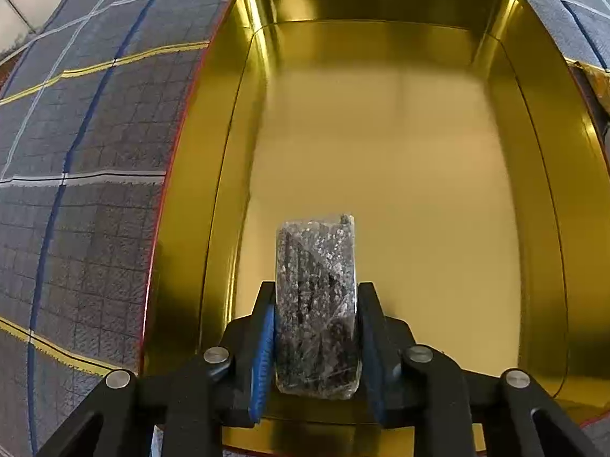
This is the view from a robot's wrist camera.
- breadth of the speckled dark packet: 1 inch
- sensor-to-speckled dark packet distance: 4 inches
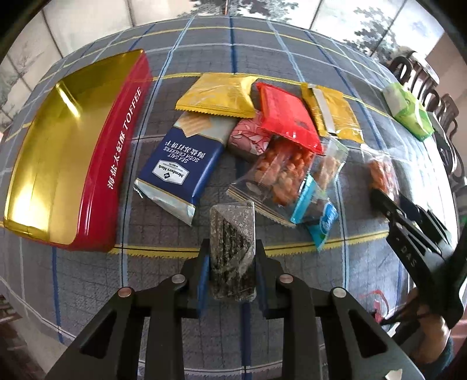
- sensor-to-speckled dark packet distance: 4 inches
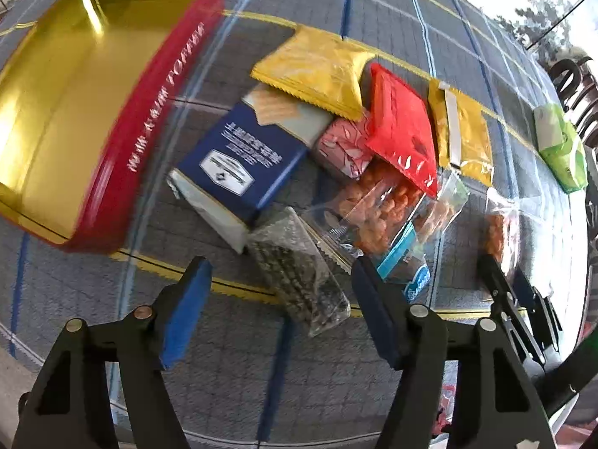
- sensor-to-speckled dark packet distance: 5 inches
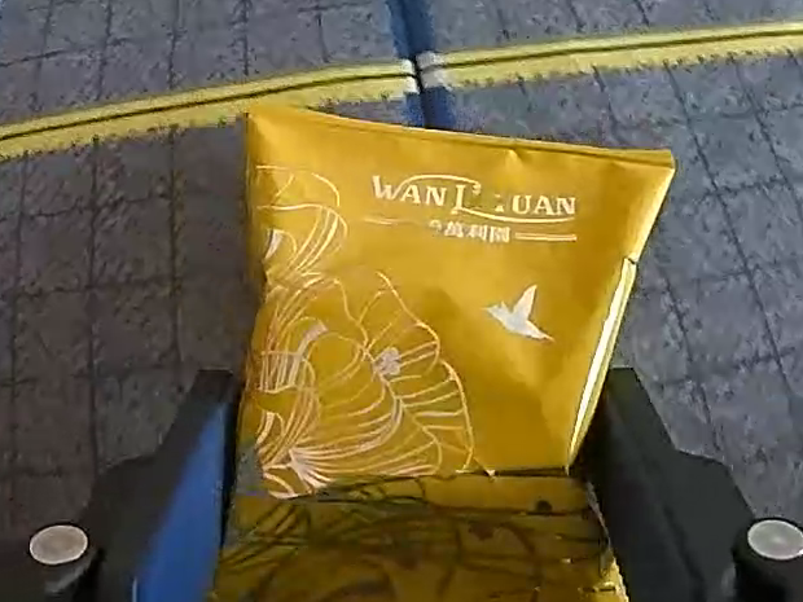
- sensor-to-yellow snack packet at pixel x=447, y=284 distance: 4 inches
